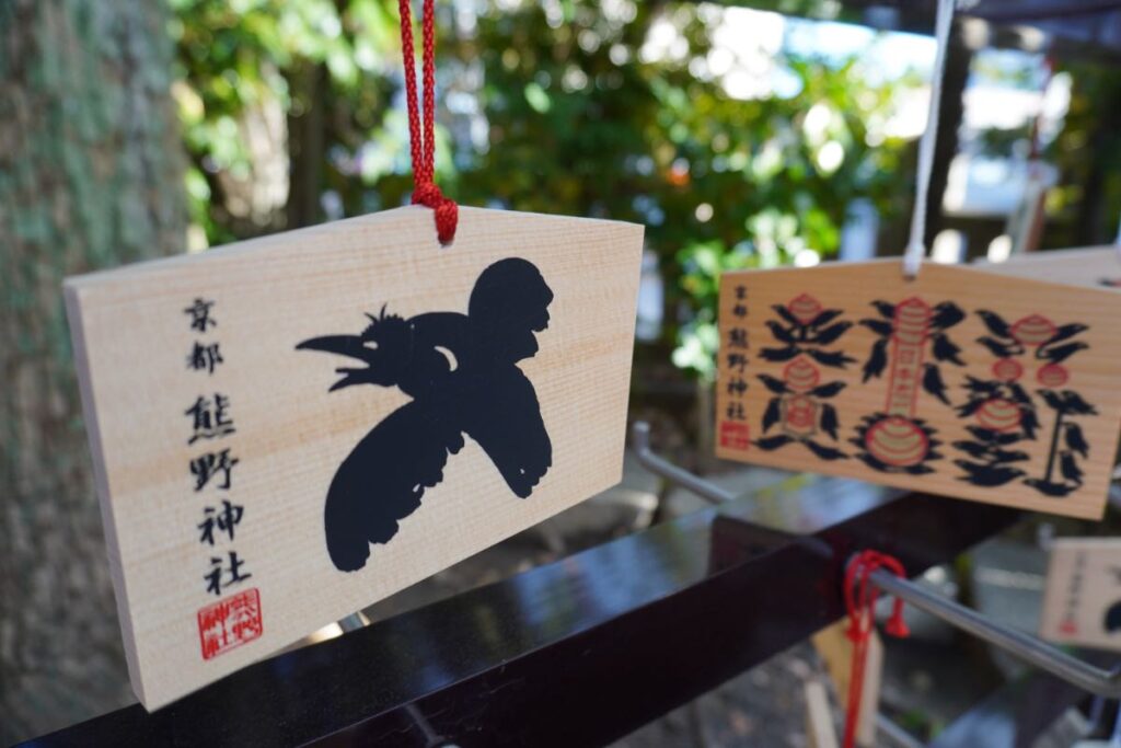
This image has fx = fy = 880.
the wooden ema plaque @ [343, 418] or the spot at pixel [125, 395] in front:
the spot at pixel [125, 395]
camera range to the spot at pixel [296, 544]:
20.3 cm
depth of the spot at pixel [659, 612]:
27.8 cm
